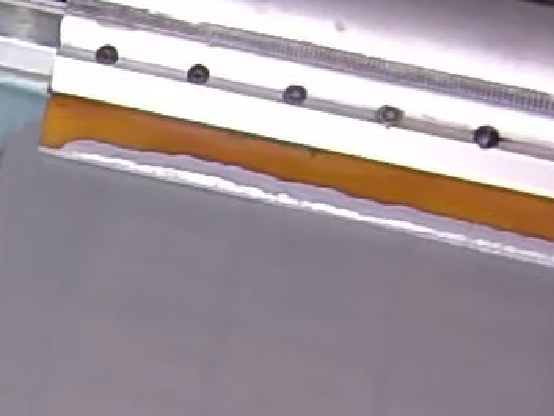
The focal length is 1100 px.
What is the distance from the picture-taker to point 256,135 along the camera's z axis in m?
0.571

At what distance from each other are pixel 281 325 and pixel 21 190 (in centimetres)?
15.2

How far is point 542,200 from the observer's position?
0.567m

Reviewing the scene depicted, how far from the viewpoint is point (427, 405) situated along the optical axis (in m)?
0.520

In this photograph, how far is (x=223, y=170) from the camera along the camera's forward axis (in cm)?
57.1

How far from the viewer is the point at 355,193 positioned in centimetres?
56.9

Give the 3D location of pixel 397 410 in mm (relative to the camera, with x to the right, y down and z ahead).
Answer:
(57, 95, 516)

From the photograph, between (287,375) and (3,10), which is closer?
(287,375)

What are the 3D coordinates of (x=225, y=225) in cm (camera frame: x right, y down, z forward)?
(-2.7, 0.9, 56.5)

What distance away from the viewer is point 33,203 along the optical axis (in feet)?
1.831

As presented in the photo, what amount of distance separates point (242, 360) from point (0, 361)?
0.115m

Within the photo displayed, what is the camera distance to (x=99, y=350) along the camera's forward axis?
1.709 ft

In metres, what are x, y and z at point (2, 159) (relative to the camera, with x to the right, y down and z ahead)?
(-0.144, -0.025, 0.568)

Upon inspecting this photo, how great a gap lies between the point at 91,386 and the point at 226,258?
9.7cm

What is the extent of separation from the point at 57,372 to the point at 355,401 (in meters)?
0.142

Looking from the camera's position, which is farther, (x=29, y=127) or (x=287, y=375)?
(x=29, y=127)

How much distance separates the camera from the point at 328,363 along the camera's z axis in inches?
20.79

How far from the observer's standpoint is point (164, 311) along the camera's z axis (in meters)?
0.538

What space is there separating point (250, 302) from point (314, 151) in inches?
3.40

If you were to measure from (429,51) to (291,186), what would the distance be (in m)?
0.097
